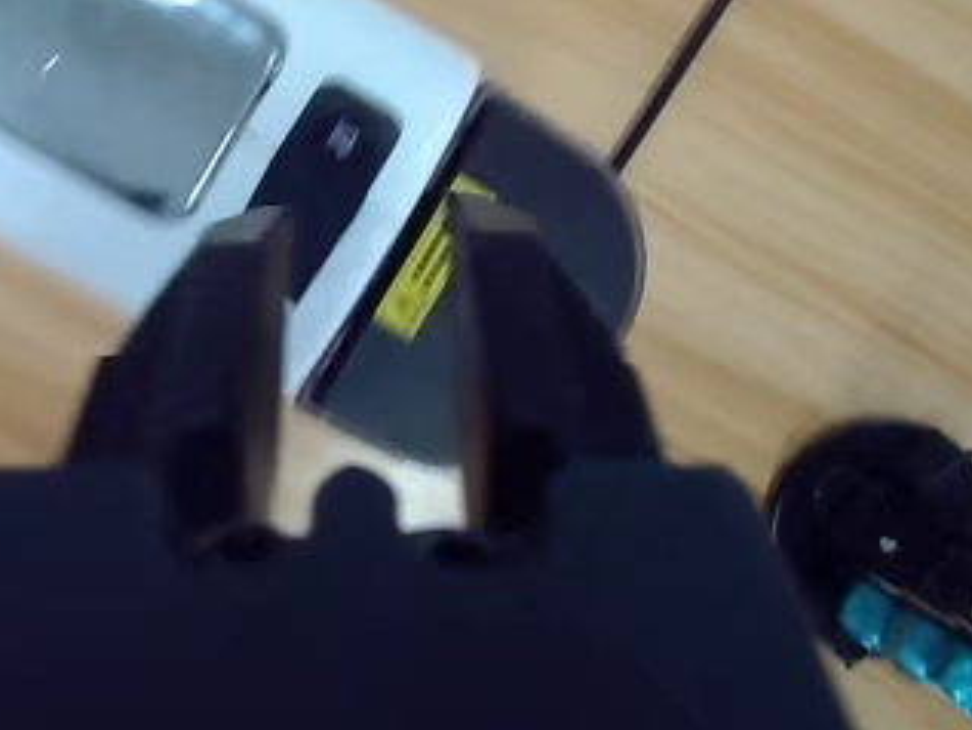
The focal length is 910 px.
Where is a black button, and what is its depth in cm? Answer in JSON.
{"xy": [323, 170], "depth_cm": 19.1}
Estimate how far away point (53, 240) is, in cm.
20.8
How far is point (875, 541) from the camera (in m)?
0.406
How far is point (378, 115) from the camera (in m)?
0.193
